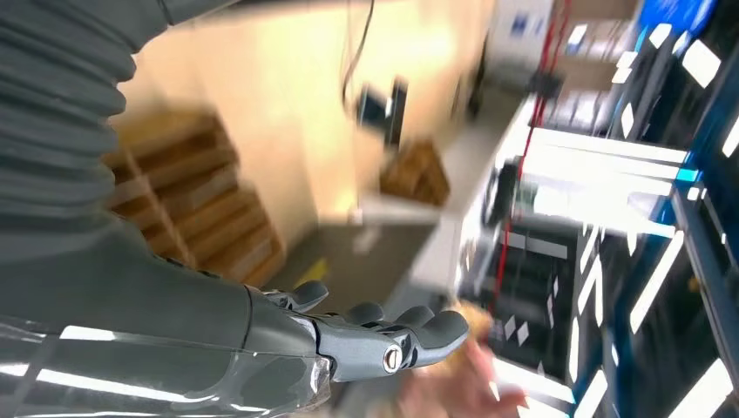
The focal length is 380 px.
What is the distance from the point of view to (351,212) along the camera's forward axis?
81.4 centimetres

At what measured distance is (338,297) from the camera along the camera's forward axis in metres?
0.467

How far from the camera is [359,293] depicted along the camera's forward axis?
18.12 inches
